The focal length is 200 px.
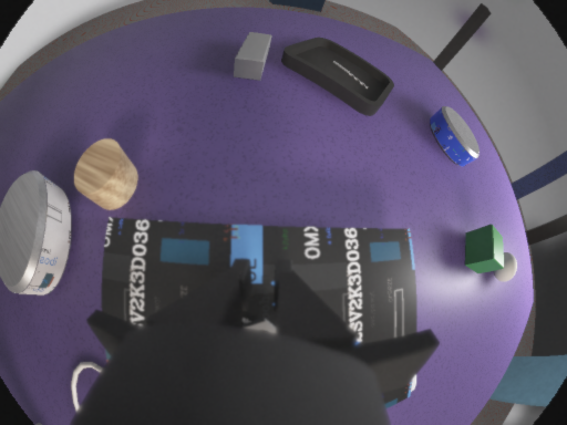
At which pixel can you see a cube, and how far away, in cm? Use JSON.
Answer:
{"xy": [484, 249], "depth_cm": 13.0}

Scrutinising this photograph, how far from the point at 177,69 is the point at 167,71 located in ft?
0.035

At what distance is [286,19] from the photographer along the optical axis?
239 mm

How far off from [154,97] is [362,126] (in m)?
0.190

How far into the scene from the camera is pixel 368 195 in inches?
5.66

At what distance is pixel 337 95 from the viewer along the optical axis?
17.4 cm

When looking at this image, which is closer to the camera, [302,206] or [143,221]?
[143,221]

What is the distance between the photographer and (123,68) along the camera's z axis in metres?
0.138

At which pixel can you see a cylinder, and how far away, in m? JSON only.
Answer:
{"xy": [105, 175], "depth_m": 0.079}

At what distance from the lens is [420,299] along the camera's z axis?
126 mm

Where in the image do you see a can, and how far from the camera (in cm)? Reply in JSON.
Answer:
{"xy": [453, 136], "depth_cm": 17.4}

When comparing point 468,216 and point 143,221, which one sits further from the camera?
point 468,216

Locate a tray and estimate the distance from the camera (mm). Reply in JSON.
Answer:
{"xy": [356, 65], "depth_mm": 210}

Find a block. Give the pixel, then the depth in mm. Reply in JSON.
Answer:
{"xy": [251, 56], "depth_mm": 138}

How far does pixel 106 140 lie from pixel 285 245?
4.85 inches

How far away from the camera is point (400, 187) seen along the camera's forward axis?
15.5 centimetres

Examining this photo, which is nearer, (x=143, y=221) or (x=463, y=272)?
(x=143, y=221)

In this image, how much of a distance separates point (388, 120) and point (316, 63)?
0.340 ft

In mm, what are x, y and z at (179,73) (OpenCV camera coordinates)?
(-100, -134, 147)

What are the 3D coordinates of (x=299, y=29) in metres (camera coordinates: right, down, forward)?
(0.025, -0.289, 0.228)

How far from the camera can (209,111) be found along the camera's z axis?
0.452ft

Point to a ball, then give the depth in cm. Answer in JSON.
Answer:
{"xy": [504, 271], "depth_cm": 13.8}

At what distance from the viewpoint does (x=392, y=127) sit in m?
0.182
